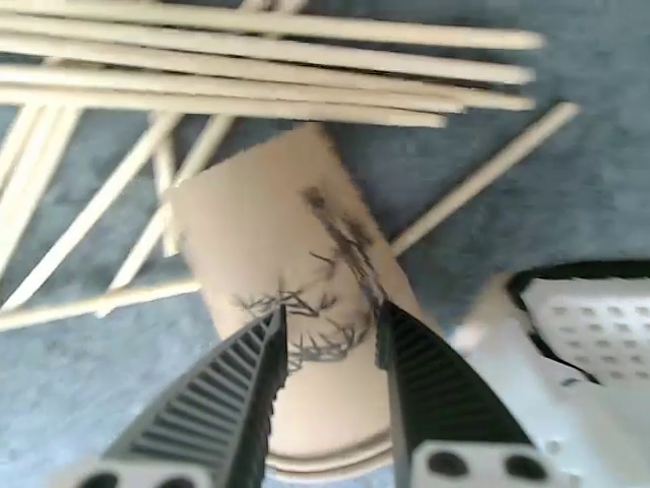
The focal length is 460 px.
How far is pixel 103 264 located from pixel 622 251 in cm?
21.1

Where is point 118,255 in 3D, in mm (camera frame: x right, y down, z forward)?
(-83, 4, 187)

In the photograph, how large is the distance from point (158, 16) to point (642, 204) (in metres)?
0.185

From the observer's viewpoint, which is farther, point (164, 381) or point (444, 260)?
point (164, 381)

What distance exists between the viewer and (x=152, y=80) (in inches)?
5.71

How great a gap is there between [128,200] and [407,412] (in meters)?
0.136

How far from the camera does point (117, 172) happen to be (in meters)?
0.165

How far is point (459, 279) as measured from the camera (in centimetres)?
19.0

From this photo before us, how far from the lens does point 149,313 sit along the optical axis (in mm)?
198

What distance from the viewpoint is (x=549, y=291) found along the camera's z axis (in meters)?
0.182

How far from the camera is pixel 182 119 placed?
0.164m

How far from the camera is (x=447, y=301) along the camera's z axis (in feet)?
0.638

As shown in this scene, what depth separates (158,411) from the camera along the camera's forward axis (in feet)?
0.296

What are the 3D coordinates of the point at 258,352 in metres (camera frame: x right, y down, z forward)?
(-0.015, 0.026, 0.110)

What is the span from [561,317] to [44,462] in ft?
0.842

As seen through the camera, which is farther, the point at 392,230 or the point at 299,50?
the point at 392,230

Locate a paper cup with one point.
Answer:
[264, 244]

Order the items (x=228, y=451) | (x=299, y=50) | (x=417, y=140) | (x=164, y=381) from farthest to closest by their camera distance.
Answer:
(x=164, y=381) > (x=417, y=140) > (x=299, y=50) > (x=228, y=451)
